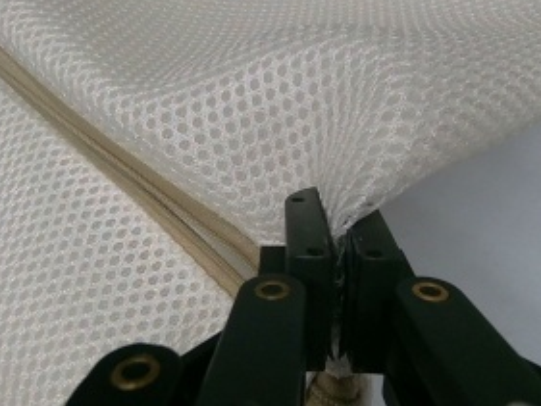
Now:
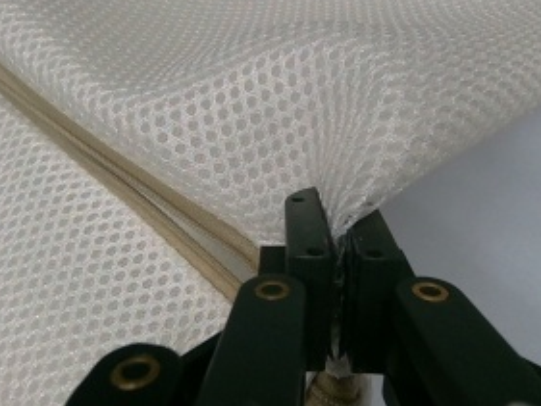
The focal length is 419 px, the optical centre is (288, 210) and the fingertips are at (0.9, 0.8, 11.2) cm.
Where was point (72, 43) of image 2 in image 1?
[85, 40]
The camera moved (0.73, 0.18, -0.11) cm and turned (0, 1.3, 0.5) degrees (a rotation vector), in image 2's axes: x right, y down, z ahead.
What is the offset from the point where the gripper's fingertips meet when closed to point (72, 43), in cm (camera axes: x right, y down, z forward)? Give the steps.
In image 1: (85, 40)
Lens distortion: small
With the camera's turn undone = (85, 40) rotated by (0, -1.3, -0.5) degrees = (72, 40)
Shift in y = 40 - 43 = -3 px, too small to triangulate
Estimated depth ~ 14.4 cm
Right of the camera = (x - centre x) * depth / focal length = (72 - 288) * 14.4 / 419 = -7.4 cm
Down from the camera = (y - centre y) * depth / focal length = (43 - 210) * 14.4 / 419 = -5.7 cm
From the fingertips = (right, down, depth) - fingertips = (-7.4, -5.7, 14.4) - (0.9, 0.8, 11.2) = (-8.3, -6.5, 3.2) cm
Would closing now pinch that exact spot? no
